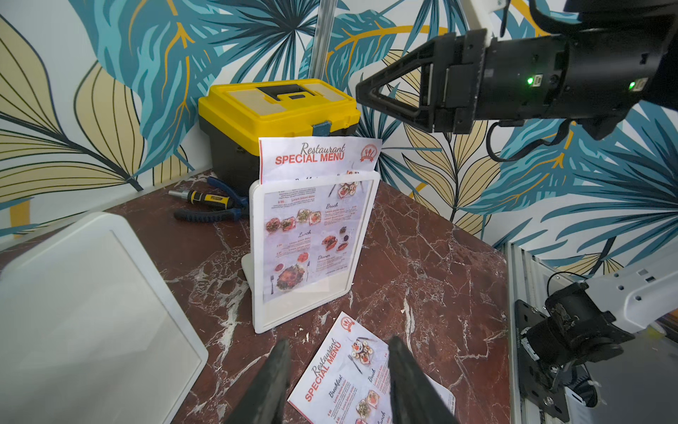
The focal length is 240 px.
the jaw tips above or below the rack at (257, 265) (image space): below
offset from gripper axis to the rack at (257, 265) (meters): 0.094 to the left / 0.088 down
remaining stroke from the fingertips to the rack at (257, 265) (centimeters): 15.7
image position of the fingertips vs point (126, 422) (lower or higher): higher
